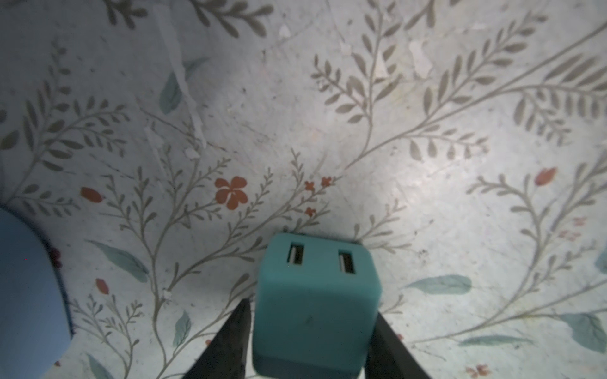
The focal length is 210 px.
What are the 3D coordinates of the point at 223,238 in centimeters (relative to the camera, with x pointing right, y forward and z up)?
(-3.5, 9.2, -2.0)

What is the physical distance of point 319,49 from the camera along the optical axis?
6.5 centimetres

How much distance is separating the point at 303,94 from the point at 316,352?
8.1cm

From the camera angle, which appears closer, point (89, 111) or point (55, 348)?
point (89, 111)

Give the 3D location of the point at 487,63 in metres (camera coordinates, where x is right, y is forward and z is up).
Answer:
(0.054, 0.062, 0.034)

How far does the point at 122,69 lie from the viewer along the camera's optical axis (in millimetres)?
73

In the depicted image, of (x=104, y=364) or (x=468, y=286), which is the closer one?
(x=468, y=286)

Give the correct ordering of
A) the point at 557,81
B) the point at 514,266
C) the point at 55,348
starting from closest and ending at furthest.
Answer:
the point at 557,81, the point at 514,266, the point at 55,348

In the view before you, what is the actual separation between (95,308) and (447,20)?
0.193 metres

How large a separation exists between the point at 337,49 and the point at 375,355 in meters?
0.095

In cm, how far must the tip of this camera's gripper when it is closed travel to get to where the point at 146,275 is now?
7.8

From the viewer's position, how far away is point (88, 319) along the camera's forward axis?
0.389 feet

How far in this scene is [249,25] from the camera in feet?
0.214

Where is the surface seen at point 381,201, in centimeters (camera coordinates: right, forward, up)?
(2.9, 8.0, -0.4)

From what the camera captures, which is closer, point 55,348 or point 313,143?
point 313,143

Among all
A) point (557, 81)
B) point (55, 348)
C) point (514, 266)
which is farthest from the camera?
point (55, 348)

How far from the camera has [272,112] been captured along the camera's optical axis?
73mm

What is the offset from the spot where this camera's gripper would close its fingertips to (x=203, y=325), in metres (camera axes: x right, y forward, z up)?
(-0.052, 0.018, -0.016)

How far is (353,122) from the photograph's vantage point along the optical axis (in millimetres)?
71

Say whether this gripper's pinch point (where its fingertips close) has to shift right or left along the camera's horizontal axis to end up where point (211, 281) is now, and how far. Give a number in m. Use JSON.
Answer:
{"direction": "left", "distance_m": 0.043}

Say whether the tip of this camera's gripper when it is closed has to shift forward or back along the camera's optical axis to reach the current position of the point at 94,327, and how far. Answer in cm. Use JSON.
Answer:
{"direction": "forward", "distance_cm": 2.7}

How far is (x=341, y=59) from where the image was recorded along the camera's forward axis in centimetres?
6.6

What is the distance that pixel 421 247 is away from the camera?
0.085 meters

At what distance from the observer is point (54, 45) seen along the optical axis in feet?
0.237

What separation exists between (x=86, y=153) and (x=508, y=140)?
0.503ft

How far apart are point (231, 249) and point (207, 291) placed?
2.8cm
